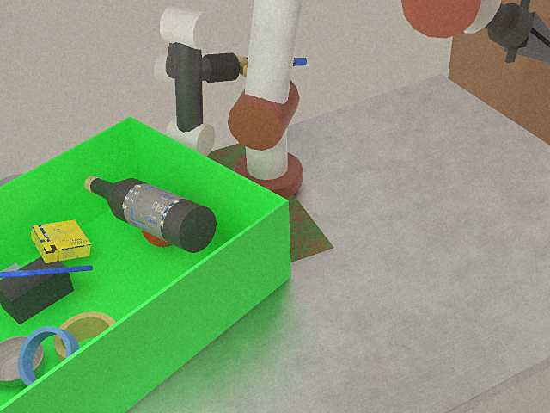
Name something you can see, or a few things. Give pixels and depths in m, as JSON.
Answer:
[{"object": "bowl", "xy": [10, 360], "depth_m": 1.188}, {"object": "box", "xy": [60, 241], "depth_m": 1.297}]

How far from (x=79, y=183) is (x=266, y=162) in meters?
0.353

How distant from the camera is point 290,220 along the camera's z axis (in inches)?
56.69

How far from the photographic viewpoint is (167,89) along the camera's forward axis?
11.982ft

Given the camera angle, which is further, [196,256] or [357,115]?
[357,115]

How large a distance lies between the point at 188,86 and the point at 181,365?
0.495 metres

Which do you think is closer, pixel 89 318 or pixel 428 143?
pixel 89 318

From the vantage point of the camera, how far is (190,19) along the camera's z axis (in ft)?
4.225

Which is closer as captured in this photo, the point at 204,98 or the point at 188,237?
the point at 188,237

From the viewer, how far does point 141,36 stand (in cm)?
409.9

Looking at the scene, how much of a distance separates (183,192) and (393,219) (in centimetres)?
39.9

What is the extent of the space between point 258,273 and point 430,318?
29.2 cm

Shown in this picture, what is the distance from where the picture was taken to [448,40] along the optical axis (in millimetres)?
3926

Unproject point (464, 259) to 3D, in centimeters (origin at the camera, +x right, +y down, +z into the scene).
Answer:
(33.6, 9.4, 134.2)

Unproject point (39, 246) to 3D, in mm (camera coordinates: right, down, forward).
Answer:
(-404, 68, 1298)

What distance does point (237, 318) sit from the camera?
1.246 metres

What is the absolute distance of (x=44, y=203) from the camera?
135.4cm

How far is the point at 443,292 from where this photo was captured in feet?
4.206
